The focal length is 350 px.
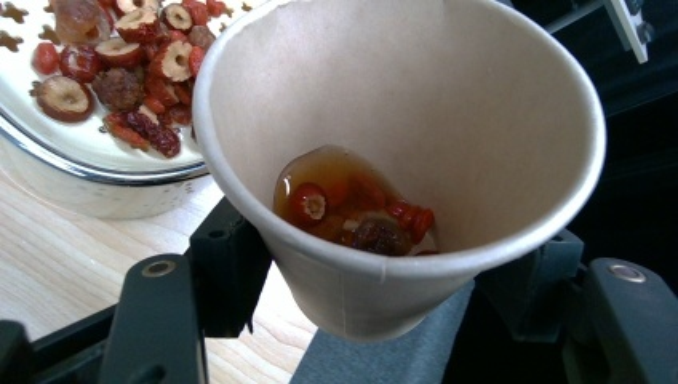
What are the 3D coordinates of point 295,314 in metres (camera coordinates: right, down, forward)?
(-0.033, 0.094, 0.267)

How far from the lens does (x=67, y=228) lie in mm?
195

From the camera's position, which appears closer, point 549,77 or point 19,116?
point 549,77

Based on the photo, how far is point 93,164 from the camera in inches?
4.18

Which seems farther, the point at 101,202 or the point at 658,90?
the point at 658,90

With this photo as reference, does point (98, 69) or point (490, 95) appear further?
point (98, 69)

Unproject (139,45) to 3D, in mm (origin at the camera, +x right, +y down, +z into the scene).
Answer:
(-71, -52, 123)

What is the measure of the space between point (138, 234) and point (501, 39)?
22.1 cm

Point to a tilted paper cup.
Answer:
(392, 160)

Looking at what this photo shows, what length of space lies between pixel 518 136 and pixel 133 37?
12.8cm

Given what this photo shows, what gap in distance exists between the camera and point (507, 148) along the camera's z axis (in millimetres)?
81

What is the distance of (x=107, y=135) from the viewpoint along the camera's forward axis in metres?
0.126

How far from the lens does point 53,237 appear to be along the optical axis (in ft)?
0.624

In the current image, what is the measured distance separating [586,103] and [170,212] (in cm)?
23.1

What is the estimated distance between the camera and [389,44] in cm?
9.0

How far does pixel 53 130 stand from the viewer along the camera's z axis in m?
0.113

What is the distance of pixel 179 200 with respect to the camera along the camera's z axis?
0.220m

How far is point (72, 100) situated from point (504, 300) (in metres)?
0.146
